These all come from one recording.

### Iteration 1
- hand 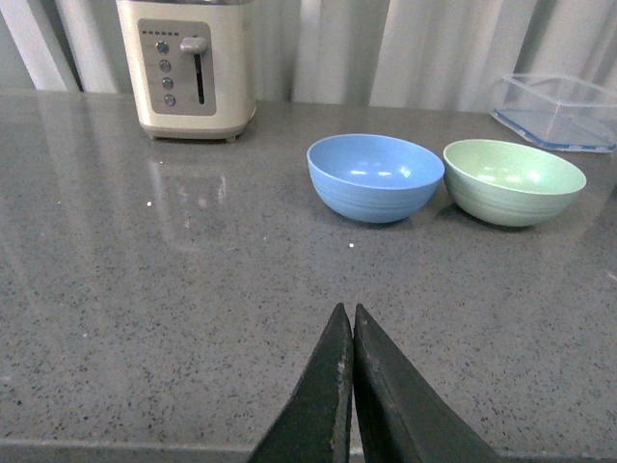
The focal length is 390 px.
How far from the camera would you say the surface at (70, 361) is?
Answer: It's 23.3 cm away.
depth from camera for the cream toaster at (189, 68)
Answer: I'd estimate 47.4 cm.
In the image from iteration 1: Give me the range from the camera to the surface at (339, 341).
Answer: 8.2 cm.

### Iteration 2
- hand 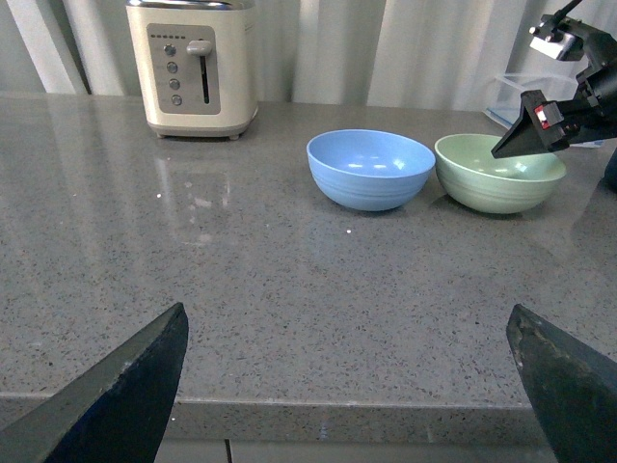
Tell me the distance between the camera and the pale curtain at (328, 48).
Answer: Roughly 73.6 cm.
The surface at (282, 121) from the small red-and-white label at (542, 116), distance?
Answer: That's roughly 42.4 cm.
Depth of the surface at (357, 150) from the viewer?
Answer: I'd say 46.3 cm.
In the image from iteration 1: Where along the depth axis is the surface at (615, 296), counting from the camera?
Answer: I'd estimate 31.2 cm.

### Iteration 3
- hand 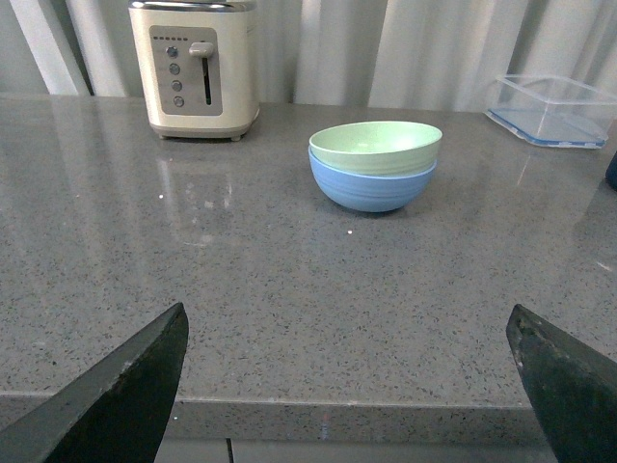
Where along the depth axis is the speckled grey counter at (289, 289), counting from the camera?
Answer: About 30.3 cm.
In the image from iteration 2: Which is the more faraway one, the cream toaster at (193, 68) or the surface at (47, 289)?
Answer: The more distant is the cream toaster at (193, 68).
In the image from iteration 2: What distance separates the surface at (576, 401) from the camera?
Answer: About 7.8 cm.
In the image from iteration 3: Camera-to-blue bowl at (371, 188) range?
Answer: I'd say 36.0 cm.
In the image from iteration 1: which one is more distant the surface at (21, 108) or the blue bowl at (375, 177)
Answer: I'd go with the surface at (21, 108).
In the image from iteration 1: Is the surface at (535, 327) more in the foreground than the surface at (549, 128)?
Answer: Yes
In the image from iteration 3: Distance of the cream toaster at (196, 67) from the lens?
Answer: 50.3 cm or so.
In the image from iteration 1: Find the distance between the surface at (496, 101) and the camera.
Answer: Around 74.5 cm.
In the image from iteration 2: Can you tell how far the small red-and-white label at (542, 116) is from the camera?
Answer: It's roughly 36.9 cm from the lens.
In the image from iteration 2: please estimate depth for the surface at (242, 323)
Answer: The depth is 26.9 cm.
